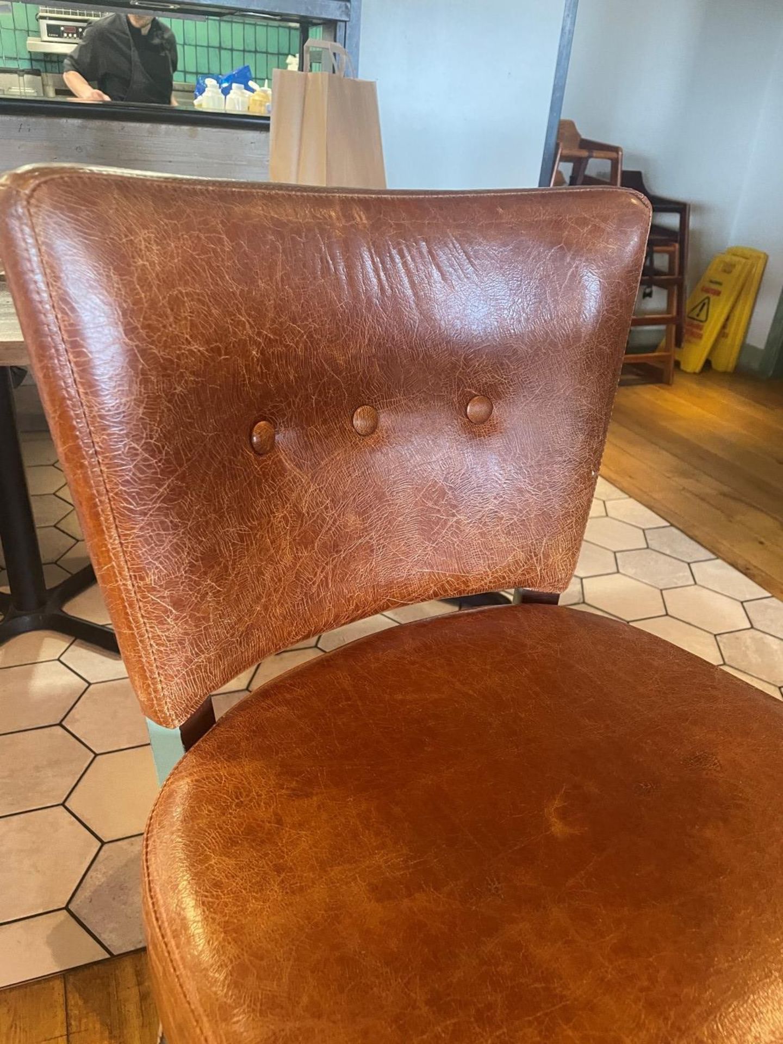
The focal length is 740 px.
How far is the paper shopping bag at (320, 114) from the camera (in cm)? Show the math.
Edge pixels: (327, 41), (327, 188)
Actual size ≈ 23.6 cm
Size in the image = 188 − 41 = 147 px
Distance from the camera = focal length × actual size / size in the image = 740 × 23.6 / 147 = 118.8 cm
